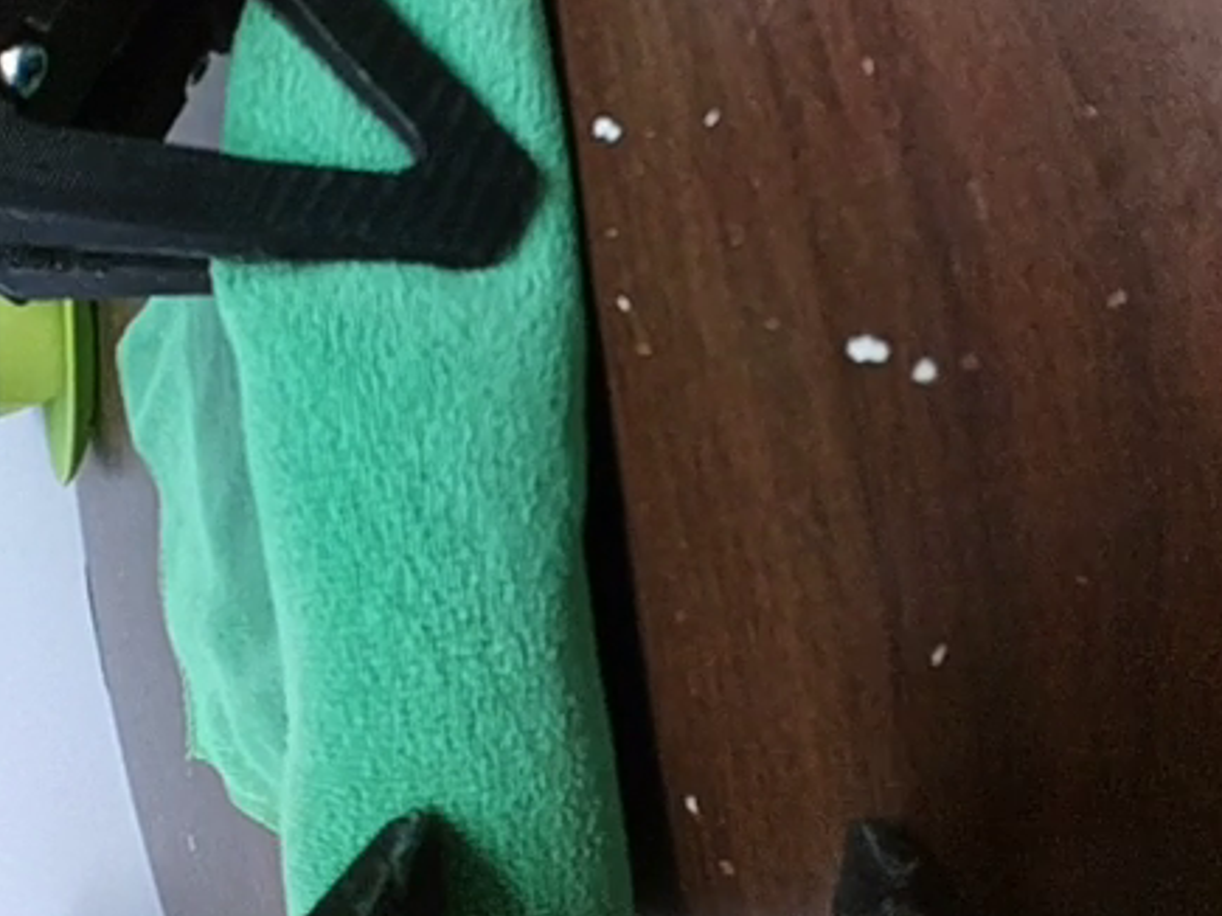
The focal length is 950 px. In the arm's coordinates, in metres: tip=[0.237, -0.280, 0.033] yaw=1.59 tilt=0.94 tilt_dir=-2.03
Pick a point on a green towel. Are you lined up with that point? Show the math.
Green towel: pixel (360, 434)
Going straight down, the gripper lands at: (773, 809)
Gap right in the picture ≈ -0.034 m
Gap up in the picture ≈ 0.046 m
Picture right, in the arm's axes = (cos(yaw), sin(yaw)) = (cos(1.59), sin(1.59)) = (-0.019, 1.000)
Picture up, in the arm's axes = (-sin(yaw), cos(yaw)) = (-1.000, -0.019)
Move = gap right · picture right + gap up · picture up = -0.034 · (-0.019, 1.000) + 0.046 · (-1.000, -0.019) = (-0.045, -0.035) m
New position = tip + move = (0.237, -0.280) + (-0.045, -0.035) = (0.192, -0.315) m
Distance to move = √((-0.045)² + (-0.035)²) = 0.057 m
Lined up (within 0.02 m)? 0.057 ≥ 0.02, so no
